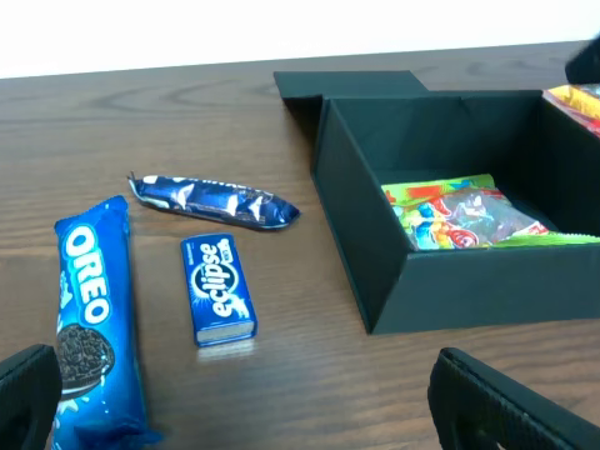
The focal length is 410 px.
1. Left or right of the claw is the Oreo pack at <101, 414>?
left
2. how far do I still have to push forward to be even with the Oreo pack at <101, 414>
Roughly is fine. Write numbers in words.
fifty-eight millimetres
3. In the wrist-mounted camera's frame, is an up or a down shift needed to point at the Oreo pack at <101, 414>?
down
